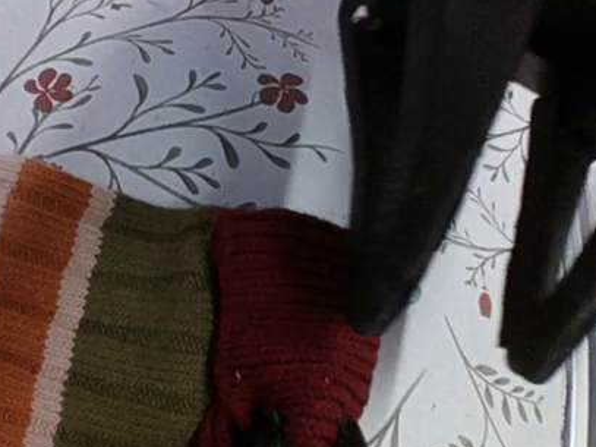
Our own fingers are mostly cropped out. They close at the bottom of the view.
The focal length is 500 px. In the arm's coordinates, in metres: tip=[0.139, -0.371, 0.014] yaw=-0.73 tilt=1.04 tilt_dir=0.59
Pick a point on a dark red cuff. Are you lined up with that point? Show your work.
Dark red cuff: pixel (292, 358)
Where the gripper would land, going straight down: (310, 442)
Error right in the image ≈ -0.008 m
Error up in the image ≈ 0.015 m
Image right, in the arm's axes = (cos(yaw), sin(yaw)) = (cos(-0.73), sin(-0.73)) = (0.745, -0.667)
Image up, in the arm's axes = (-sin(yaw), cos(yaw)) = (0.667, 0.745)
Move = error right × image right + error up × image up = -0.008 × (0.745, -0.667) + 0.015 × (0.667, 0.745) = (0.004, 0.017) m
New position = tip + move = (0.139, -0.371) + (0.004, 0.017) = (0.143, -0.354) m
Distance to move = √(0.004² + 0.017²) = 0.017 m
Lined up (within 0.02 m)? 0.017 < 0.02, so yes
